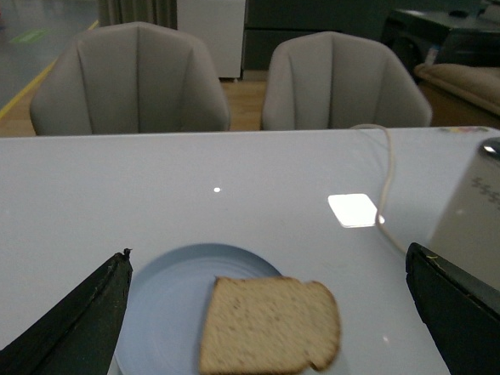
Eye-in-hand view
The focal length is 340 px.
Q1. Say the plate at pixel column 170, row 292 is blown leftward. Does it drift toward the middle or the edge of the image?
A1. the edge

Q2. Swinging the camera left or right would put the plate at pixel column 170, row 292 closer to the centre of view. Which is it?
A2. left

